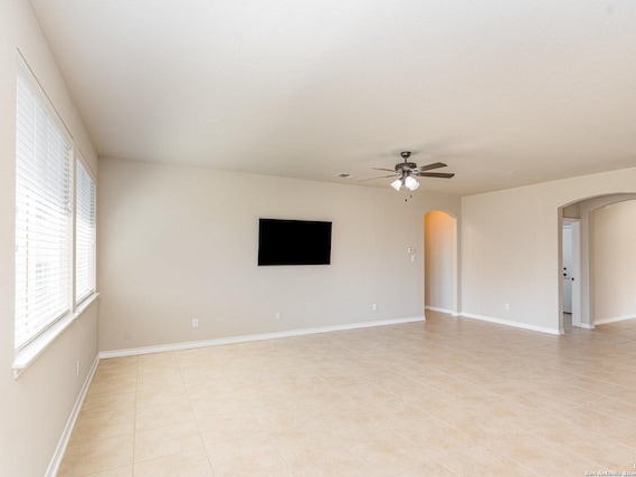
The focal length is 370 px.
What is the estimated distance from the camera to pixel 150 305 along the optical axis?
5169 mm

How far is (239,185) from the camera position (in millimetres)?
5795

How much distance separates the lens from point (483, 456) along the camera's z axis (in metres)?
2.58

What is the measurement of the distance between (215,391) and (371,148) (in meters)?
3.21

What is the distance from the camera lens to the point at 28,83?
6.46ft

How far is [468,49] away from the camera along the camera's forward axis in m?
2.28

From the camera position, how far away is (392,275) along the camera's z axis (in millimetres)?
7242

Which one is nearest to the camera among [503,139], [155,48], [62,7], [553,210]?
[62,7]

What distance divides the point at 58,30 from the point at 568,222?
814 cm

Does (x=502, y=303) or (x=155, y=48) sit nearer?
(x=155, y=48)

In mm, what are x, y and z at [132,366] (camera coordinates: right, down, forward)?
(-2248, 1558, 4520)

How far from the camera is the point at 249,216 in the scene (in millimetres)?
5851

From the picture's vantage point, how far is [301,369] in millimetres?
4472

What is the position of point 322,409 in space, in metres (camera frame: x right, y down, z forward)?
(0.04, 1.54, 3.34)

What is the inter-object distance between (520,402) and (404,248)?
4.13 meters

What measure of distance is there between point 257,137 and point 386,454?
3241 mm

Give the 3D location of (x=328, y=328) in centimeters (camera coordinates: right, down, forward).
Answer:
(18, 159, 650)

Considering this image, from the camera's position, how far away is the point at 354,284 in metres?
6.81

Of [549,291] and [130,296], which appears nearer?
[130,296]

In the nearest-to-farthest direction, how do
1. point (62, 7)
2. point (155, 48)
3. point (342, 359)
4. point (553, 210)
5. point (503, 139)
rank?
point (62, 7), point (155, 48), point (503, 139), point (342, 359), point (553, 210)

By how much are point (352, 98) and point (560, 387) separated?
3646mm

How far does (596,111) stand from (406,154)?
1.95 meters

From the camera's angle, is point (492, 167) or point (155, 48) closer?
point (155, 48)
